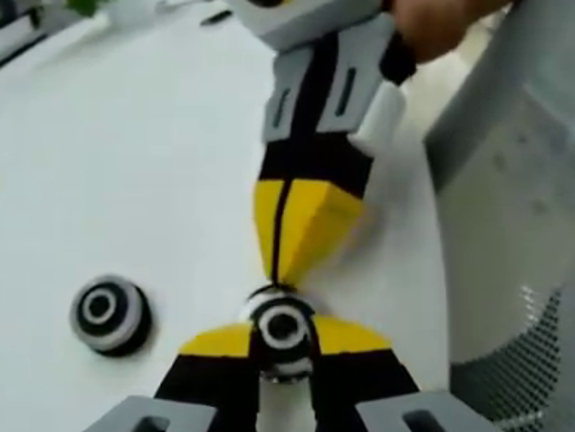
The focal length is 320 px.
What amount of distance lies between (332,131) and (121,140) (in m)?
0.218

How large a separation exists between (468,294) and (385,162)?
0.366 feet

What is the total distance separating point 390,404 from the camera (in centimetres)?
5.9

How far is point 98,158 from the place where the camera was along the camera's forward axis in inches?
9.54

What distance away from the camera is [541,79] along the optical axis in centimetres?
15.2

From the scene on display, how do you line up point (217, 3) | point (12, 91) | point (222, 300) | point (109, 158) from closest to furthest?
1. point (222, 300)
2. point (109, 158)
3. point (12, 91)
4. point (217, 3)

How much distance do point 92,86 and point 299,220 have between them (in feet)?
1.336

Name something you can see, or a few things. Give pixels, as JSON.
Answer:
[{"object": "rubber ring", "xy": [263, 316]}]

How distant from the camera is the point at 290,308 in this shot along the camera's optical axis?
13.5cm

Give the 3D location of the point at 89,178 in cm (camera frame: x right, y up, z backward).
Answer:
(-16.3, 2.7, -22.5)

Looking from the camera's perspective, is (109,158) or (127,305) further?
(109,158)

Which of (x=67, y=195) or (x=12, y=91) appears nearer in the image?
(x=67, y=195)

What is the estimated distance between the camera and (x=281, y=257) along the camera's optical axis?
0.134 meters

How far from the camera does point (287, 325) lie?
132mm

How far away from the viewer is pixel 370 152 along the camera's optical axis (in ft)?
0.418

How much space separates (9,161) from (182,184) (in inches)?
9.93

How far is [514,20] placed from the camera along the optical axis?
15.4cm

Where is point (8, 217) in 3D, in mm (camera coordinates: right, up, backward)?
(-243, -11, -198)
